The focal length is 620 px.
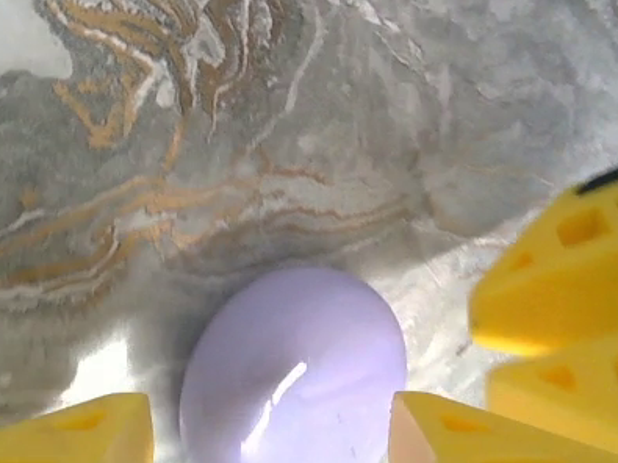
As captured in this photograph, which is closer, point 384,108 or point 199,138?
point 199,138

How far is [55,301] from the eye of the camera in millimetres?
95

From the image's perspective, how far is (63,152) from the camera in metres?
0.09

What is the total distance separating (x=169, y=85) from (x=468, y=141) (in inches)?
3.49

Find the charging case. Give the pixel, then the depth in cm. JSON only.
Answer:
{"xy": [293, 394], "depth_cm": 10.4}

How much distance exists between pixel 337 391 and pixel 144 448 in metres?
0.04

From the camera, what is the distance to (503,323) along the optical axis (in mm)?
138

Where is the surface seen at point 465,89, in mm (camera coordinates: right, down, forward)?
(39, -36, 157)

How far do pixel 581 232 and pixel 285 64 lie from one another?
0.246 feet

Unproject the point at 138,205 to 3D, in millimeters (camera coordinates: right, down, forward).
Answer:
(-29, -4, 102)

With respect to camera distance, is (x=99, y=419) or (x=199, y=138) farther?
(x=199, y=138)

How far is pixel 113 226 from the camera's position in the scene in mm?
100

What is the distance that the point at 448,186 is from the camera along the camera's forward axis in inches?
6.27

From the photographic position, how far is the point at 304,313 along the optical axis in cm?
10.9

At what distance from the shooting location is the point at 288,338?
105 mm

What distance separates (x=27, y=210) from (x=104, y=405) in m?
0.03

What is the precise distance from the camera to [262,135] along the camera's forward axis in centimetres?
11.6

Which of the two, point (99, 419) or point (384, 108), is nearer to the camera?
point (99, 419)
